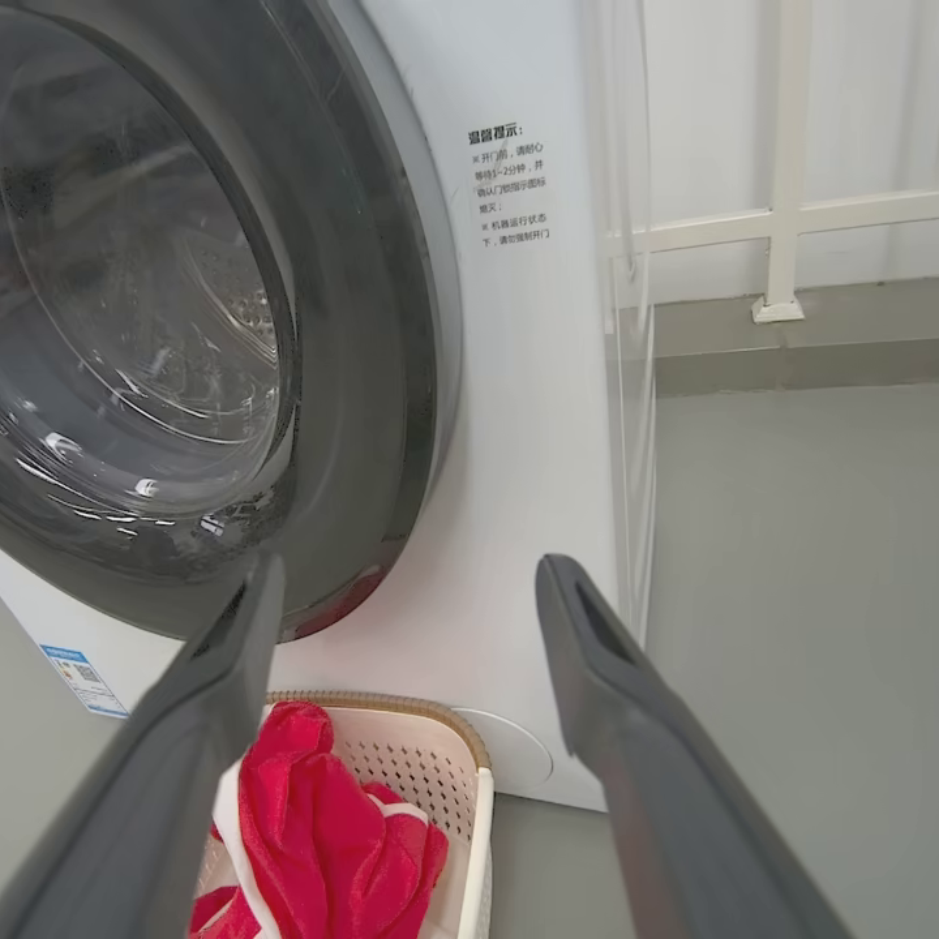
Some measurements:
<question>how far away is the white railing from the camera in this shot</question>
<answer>101.6 centimeters</answer>
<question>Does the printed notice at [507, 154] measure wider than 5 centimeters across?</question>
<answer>nope</answer>
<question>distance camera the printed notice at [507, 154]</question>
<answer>26.2 centimeters</answer>
